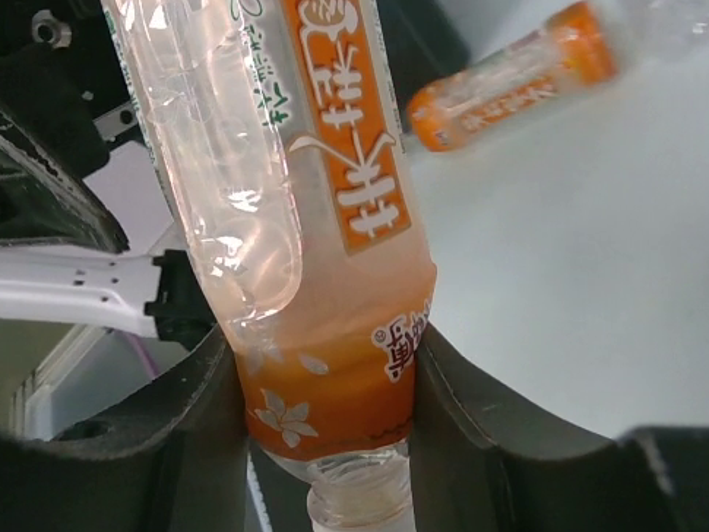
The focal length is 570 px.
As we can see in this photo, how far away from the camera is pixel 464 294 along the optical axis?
1.596 feet

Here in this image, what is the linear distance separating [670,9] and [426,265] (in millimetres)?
417

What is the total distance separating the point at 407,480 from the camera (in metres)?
0.137

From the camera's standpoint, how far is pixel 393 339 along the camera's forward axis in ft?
0.381

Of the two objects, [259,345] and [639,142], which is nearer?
[259,345]

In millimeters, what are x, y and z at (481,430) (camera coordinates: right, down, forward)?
(16, 21, 73)

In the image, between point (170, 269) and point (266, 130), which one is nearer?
point (266, 130)

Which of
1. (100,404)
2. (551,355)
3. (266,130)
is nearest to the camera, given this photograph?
(266,130)

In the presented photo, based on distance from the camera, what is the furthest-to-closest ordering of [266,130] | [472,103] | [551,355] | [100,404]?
[100,404] → [472,103] → [551,355] → [266,130]

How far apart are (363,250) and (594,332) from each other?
34.5cm

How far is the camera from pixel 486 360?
45.1 cm

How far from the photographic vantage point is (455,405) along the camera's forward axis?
8.6 centimetres

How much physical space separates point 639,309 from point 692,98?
6.57 inches

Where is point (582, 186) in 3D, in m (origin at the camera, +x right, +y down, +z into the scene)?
(0.180, -0.063, 0.456)

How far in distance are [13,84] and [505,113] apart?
1.280 ft

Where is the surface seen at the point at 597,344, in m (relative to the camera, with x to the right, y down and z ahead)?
(0.169, 0.054, 0.403)

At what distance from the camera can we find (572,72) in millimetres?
453

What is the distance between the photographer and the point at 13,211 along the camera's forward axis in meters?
0.192

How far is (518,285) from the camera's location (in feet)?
1.504

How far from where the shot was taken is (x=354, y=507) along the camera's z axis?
0.137 m

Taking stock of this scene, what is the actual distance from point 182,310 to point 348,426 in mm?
399

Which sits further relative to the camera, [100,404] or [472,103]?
[100,404]

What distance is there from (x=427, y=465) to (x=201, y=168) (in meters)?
0.067
